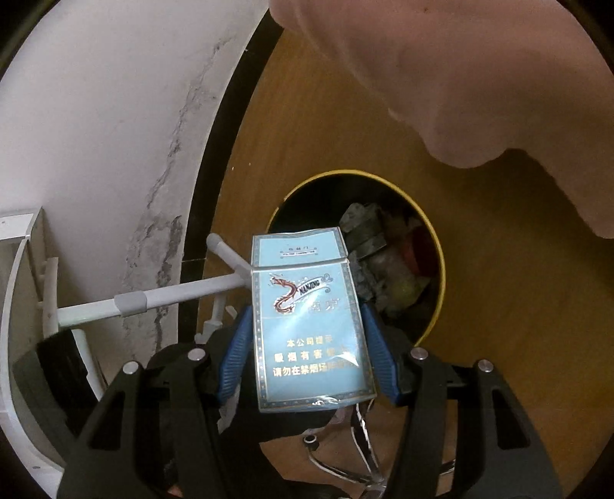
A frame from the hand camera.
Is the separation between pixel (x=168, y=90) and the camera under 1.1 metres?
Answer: Yes.
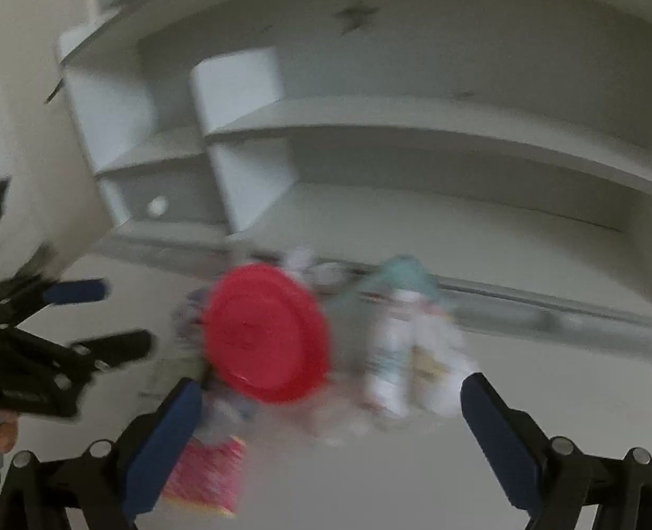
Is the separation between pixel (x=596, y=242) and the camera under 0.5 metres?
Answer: Yes.
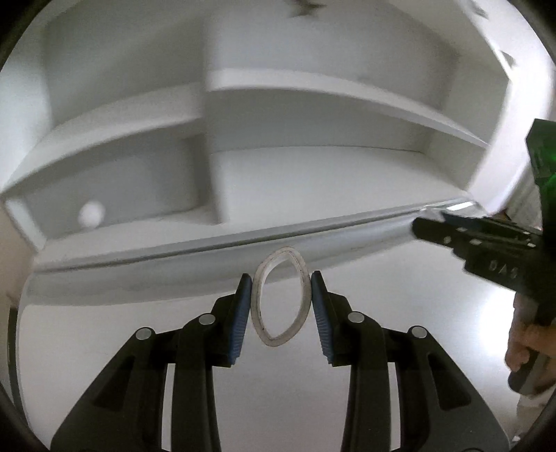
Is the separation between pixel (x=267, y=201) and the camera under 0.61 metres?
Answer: Yes.
